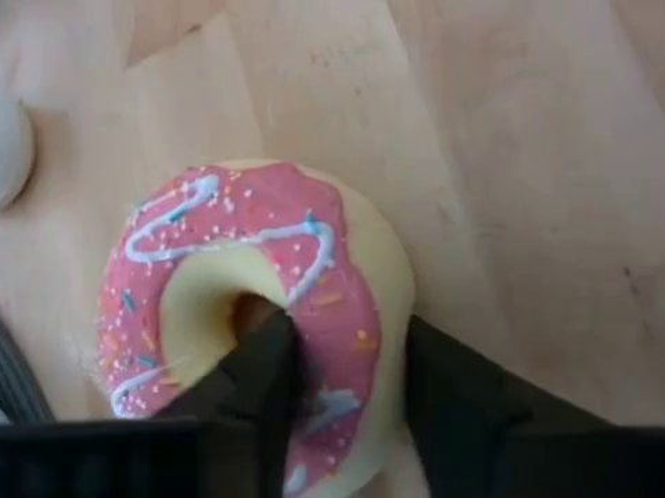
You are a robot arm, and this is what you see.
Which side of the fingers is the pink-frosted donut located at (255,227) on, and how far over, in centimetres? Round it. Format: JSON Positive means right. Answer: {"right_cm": -2}
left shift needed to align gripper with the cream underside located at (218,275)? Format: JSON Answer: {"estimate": true}
